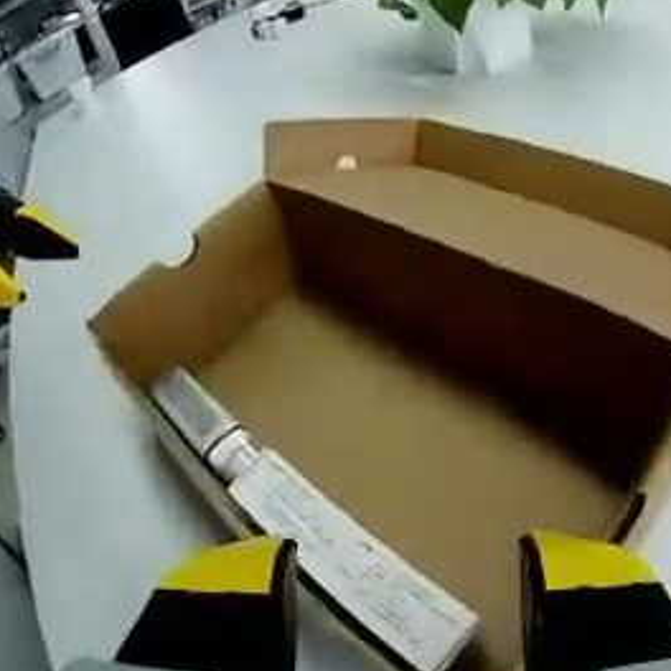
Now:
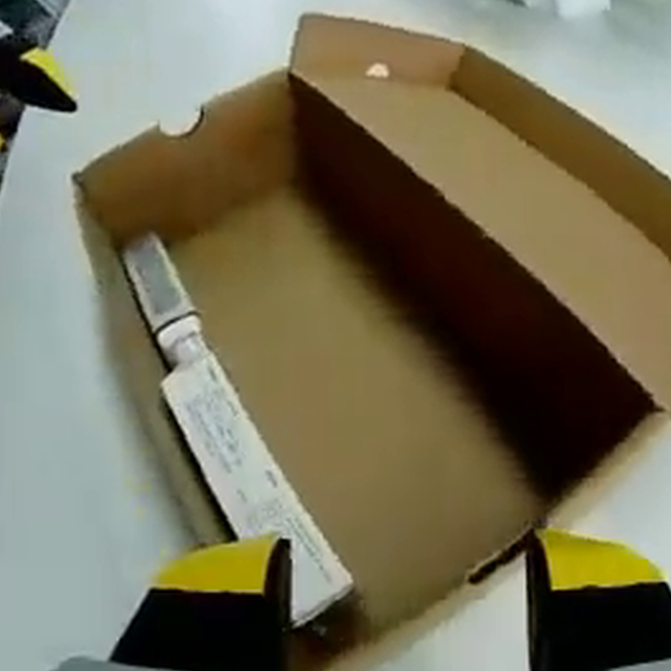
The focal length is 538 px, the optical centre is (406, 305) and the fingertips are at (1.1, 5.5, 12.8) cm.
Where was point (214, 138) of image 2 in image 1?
[212, 262]
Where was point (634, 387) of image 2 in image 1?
out of view
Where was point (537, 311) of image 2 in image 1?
[567, 322]
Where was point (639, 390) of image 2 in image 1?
out of view
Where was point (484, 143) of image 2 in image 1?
[464, 199]
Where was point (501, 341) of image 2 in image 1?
[541, 371]
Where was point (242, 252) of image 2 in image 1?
[264, 364]
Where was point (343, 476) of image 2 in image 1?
[436, 528]
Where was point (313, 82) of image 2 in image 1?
[293, 184]
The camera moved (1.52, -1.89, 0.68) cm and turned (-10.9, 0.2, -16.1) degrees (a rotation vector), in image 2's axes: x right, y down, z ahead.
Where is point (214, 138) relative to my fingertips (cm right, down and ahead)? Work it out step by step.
Same point in image 1: (212, 262)
Lens distortion: too large to triangulate
Estimated depth ≈ 30.4 cm
Right of the camera ≈ -11.7 cm
Down from the camera ≈ -10.3 cm
From the fingertips = (right, down, depth) − fingertips = (-11.7, -10.3, 30.4) − (1.1, 5.5, 12.8) = (-12.8, -15.8, 17.6) cm
Between the fingers? no
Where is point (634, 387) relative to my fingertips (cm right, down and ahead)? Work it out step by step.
Same point in image 1: out of view, so can't triangulate
Estimated depth ≈ 17.8 cm
Right of the camera ≈ 8.1 cm
Down from the camera ≈ 2.9 cm
From the fingertips = (right, down, depth) − fingertips = (8.1, 2.9, 17.8) − (1.1, 5.5, 12.8) = (7.0, -2.6, 5.0) cm
Between the fingers? no
